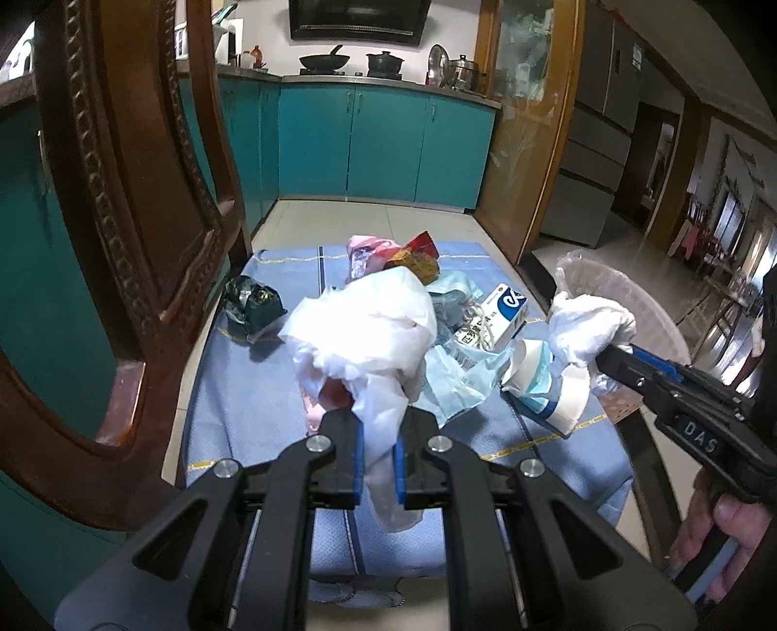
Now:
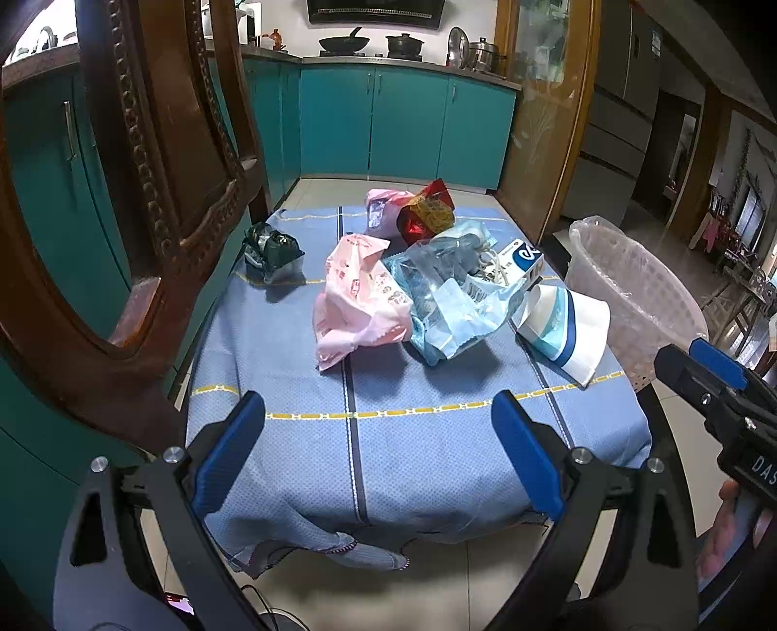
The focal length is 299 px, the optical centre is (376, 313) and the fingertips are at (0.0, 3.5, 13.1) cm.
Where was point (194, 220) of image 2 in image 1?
[172, 283]
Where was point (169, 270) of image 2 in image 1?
[152, 351]
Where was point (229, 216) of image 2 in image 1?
[208, 271]
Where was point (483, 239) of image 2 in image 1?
[469, 293]
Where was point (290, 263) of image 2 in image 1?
[272, 323]
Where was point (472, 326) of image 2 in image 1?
[460, 398]
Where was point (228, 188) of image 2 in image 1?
[206, 240]
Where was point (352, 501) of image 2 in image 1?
[350, 562]
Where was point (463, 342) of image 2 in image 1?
[451, 415]
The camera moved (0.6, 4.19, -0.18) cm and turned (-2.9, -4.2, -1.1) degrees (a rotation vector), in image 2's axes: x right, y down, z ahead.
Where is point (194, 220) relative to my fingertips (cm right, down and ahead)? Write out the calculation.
In image 1: (172, 283)
Lens distortion: too large to triangulate
Depth ≈ 20.0 cm
Right of the camera ≈ -14.7 cm
Down from the camera ≈ -7.5 cm
From the fingertips = (right, down, depth) - fingertips = (-14.7, -7.5, 20.0) - (0.0, 3.5, 13.1) = (-14.7, -11.0, 6.9) cm
Between the fingers? no
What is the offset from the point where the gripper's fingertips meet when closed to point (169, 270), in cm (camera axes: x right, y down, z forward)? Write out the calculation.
In image 1: (152, 351)
Lens distortion: too large to triangulate
Depth ≈ 16.3 cm
Right of the camera ≈ -13.8 cm
Down from the camera ≈ -2.9 cm
From the fingertips = (right, down, depth) - fingertips = (-13.8, -2.9, 16.3) - (0.0, 3.5, 13.1) = (-13.8, -6.4, 3.2) cm
Between the fingers? no
